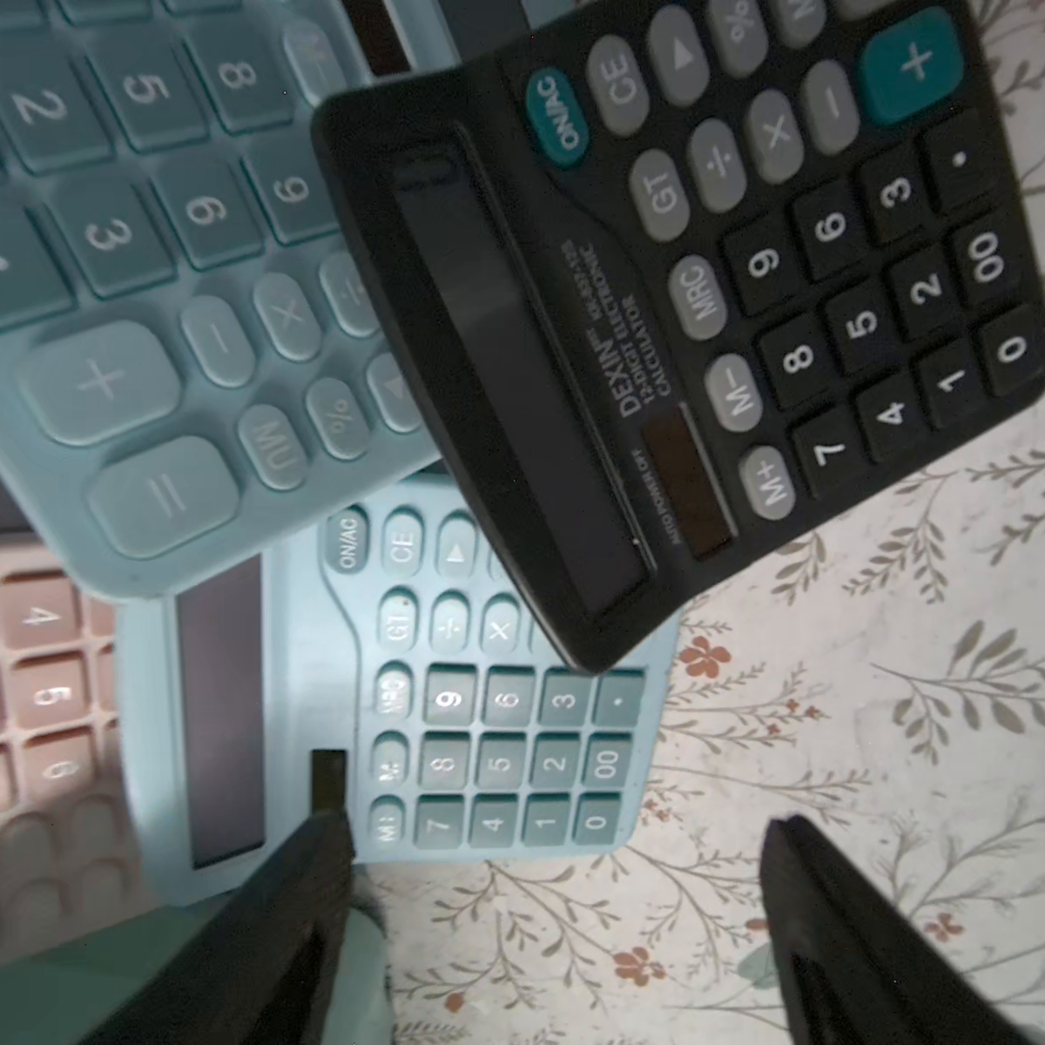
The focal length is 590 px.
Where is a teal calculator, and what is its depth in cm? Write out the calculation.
Location: (358, 669)
Edge pixels: (120, 710), (674, 643)
Apparent span = √((674 - 120)² + (710 - 643)²) = 558 px
Real span ≈ 14.8 cm
Distance = focal length × real span / apparent span = 590 × 14.8 / 558 = 15.6 cm
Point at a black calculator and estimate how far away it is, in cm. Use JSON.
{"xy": [689, 233], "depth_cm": 13.0}
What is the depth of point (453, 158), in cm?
11.2
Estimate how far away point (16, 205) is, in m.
0.10
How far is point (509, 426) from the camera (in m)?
0.12
